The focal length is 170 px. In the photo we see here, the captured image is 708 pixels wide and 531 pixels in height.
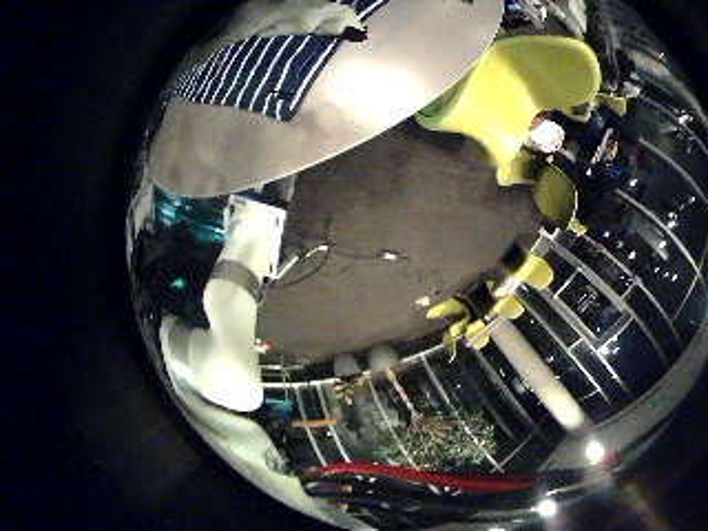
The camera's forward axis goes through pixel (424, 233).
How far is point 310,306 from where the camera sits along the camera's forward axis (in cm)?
132.3

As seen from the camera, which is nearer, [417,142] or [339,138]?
[339,138]

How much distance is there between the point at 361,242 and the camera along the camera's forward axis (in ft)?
3.998

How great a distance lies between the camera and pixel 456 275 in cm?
217.6

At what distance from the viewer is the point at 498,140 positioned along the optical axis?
695mm

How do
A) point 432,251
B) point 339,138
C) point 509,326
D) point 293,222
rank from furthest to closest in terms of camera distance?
point 509,326, point 432,251, point 293,222, point 339,138

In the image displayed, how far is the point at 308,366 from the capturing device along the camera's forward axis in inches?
75.30

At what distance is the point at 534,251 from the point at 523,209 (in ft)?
5.235

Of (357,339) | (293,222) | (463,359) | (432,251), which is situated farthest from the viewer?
(463,359)

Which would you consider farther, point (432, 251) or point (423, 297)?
point (423, 297)

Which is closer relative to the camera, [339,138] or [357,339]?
[339,138]

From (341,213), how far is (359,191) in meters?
0.191

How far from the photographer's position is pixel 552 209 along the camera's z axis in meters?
1.056

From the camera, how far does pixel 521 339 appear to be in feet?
8.903

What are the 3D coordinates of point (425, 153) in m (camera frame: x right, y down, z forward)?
(0.008, -0.543, 1.060)

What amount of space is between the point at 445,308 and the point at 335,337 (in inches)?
64.52

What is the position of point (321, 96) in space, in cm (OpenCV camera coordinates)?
(-14.2, -19.0, 16.2)

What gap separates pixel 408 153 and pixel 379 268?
0.995 metres

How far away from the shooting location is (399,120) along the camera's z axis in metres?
0.234

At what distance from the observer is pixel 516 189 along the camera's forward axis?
1.755m

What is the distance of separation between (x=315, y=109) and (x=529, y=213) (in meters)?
2.714

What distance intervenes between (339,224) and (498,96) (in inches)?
45.82

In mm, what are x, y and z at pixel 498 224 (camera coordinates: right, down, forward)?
(930, -116, 1978)
